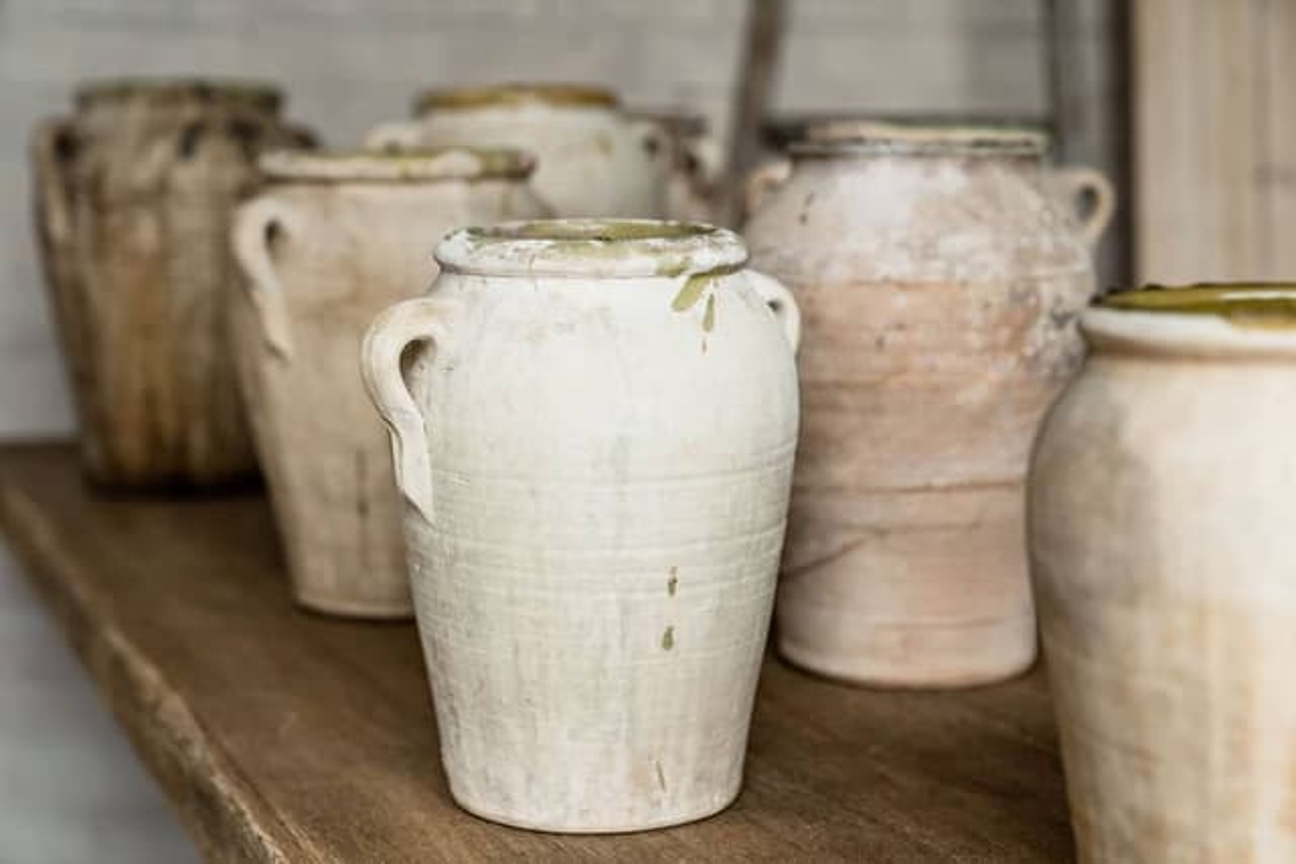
measured depth of the glazed pot lip at (594, 247) (metres) ... 1.51
the rustic pottery jar at (594, 512) width (metres) ... 0.19
longest extent of the beige urn at (920, 395) (metres) ... 0.33
the rustic pottery jar at (594, 512) camera depth (metres) ... 1.49
